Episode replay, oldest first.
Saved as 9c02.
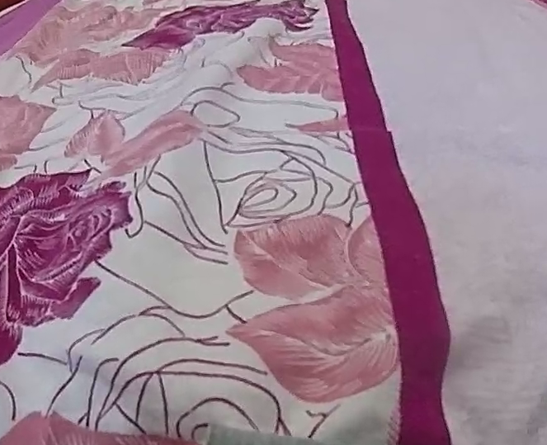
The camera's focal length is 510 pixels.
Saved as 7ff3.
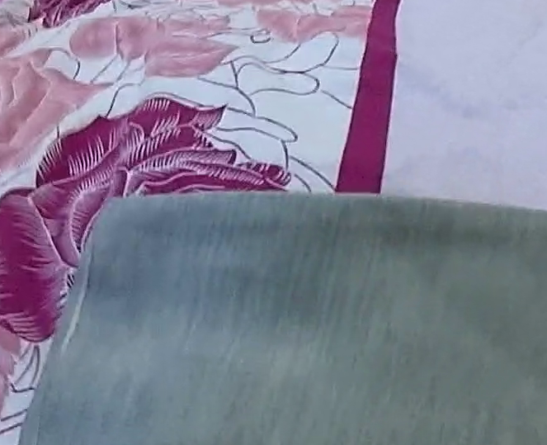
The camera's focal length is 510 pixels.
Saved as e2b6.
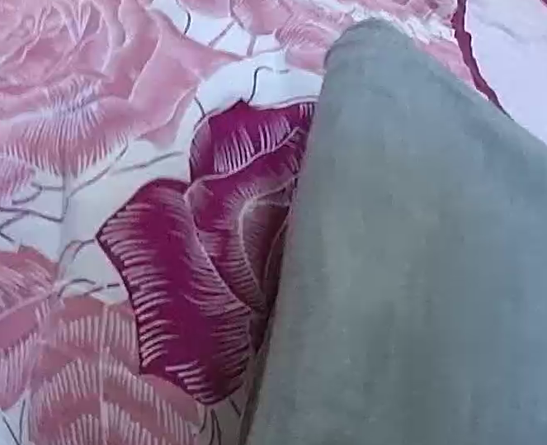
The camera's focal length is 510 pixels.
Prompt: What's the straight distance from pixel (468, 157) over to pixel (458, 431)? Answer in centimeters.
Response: 8 cm

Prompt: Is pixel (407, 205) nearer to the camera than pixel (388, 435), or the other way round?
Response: pixel (388, 435)

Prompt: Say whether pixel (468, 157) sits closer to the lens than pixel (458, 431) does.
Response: no

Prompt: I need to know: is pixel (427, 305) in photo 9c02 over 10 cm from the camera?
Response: yes

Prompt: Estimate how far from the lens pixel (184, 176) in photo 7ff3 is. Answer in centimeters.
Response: 18 cm

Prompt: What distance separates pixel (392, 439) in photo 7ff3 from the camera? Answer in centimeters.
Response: 12 cm

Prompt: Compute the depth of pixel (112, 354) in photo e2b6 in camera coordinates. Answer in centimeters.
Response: 12 cm

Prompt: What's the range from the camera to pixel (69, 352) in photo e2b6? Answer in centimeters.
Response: 12 cm

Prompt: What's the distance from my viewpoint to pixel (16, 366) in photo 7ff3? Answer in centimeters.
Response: 15 cm

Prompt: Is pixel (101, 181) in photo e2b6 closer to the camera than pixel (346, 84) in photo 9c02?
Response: yes

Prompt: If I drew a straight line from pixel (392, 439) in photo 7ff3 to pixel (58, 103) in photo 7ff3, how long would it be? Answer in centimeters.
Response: 20 cm

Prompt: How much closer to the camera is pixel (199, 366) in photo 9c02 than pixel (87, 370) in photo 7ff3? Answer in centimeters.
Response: 2 cm

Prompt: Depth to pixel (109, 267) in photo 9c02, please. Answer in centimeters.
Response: 14 cm

